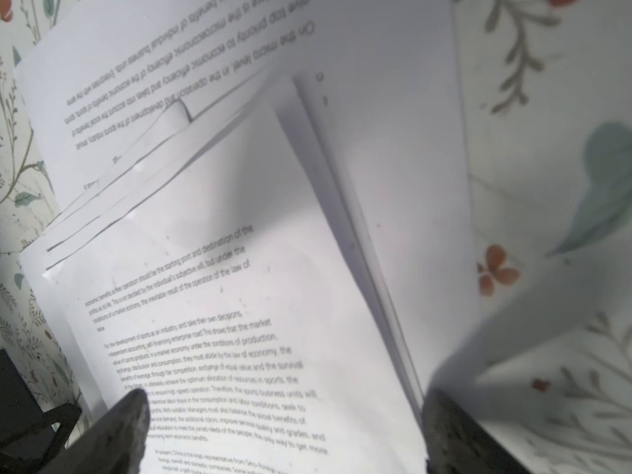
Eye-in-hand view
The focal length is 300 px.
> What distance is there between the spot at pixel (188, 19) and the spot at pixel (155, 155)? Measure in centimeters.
Just about 5.0 centimetres.
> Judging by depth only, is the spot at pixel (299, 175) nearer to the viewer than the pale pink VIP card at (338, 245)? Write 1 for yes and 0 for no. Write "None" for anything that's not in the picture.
None
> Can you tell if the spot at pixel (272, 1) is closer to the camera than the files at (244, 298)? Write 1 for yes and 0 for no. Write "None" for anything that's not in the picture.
1
